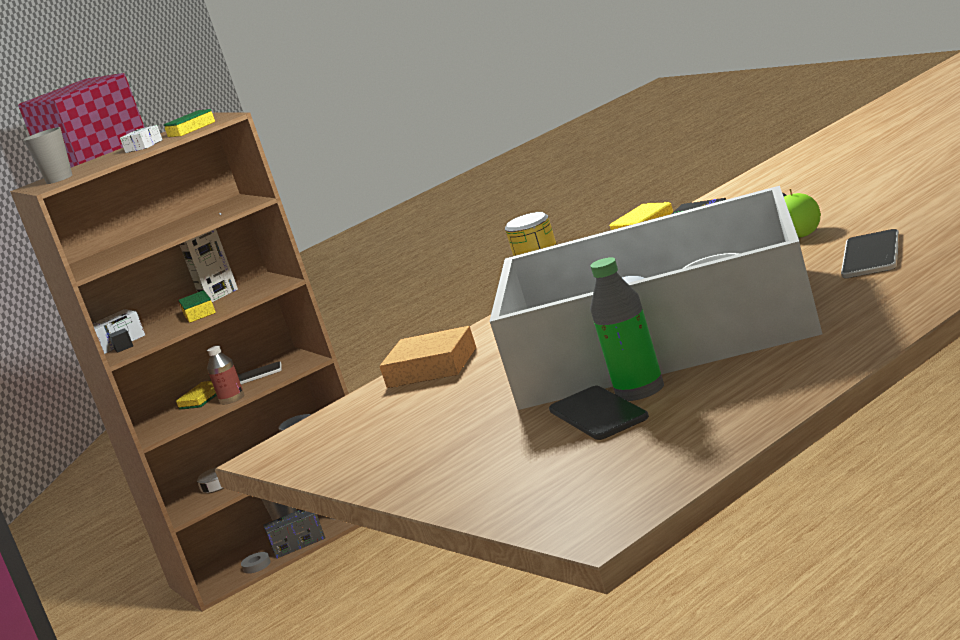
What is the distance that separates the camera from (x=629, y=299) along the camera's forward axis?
1.859 metres

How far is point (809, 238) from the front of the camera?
226.4 centimetres

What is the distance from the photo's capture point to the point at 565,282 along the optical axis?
217.6cm

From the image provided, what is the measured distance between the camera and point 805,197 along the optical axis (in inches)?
88.86

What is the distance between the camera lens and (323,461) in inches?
79.11

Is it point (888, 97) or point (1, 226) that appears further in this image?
point (1, 226)

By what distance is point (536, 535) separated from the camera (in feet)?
5.337

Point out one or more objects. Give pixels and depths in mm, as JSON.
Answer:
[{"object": "box", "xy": [428, 357], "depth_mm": 2167}, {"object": "bottle", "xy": [623, 334], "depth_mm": 1863}]

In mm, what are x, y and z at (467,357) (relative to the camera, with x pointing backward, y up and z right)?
(-2210, -52, -17)

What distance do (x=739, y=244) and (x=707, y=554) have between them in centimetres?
138.9

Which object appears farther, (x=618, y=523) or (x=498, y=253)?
(x=498, y=253)

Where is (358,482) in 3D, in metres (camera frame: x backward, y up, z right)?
(-1.908, -0.194, -0.145)

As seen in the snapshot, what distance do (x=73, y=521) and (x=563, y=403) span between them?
3149 millimetres

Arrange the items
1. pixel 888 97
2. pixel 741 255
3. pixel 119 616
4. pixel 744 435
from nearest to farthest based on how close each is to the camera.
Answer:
pixel 744 435 → pixel 741 255 → pixel 888 97 → pixel 119 616

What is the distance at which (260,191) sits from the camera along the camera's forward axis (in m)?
3.919

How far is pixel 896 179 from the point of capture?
2.404 meters

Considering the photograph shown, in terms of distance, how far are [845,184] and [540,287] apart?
0.577 m

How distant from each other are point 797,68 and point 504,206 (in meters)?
1.795
